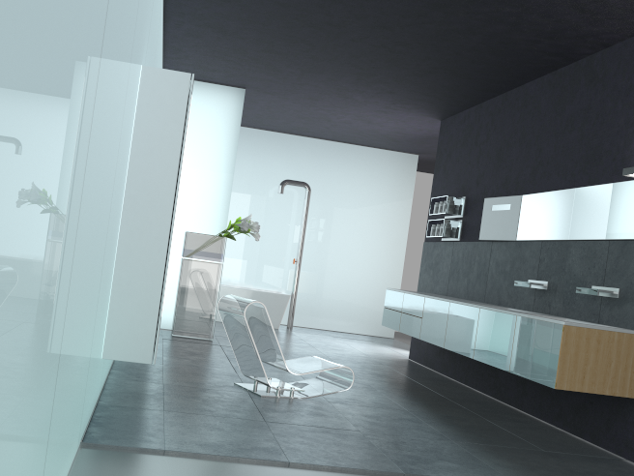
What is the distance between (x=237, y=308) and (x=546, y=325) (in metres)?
2.75

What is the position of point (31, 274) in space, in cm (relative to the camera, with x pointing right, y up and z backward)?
(-74, -9, -220)

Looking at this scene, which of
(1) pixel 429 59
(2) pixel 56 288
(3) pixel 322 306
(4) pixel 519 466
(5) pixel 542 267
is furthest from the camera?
(3) pixel 322 306

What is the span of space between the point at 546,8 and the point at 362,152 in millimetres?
9725

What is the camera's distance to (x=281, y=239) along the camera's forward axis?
1702 cm

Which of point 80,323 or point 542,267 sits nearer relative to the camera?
point 80,323

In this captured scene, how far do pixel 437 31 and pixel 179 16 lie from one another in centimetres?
287

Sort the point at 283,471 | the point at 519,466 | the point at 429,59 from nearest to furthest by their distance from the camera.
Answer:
the point at 283,471, the point at 519,466, the point at 429,59

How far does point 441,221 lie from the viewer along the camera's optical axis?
12323mm

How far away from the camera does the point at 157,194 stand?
6.44 meters

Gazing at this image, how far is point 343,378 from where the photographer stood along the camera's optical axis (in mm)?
8437

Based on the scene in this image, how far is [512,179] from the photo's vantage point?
10.4 meters

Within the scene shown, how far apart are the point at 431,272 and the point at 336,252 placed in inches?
177

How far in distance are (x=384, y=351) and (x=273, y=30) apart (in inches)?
254

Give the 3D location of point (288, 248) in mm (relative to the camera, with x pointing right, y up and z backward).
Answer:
(-568, -204, -17036)

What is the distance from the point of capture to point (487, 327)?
8.61m

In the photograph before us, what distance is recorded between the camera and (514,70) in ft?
32.5

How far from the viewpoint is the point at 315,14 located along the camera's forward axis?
28.7ft

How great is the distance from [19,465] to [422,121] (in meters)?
11.9

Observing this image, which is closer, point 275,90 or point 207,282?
point 207,282

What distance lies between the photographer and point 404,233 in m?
17.5

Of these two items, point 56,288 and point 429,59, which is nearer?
point 56,288

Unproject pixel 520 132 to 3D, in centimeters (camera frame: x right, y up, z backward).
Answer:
(245, 127, -1042)
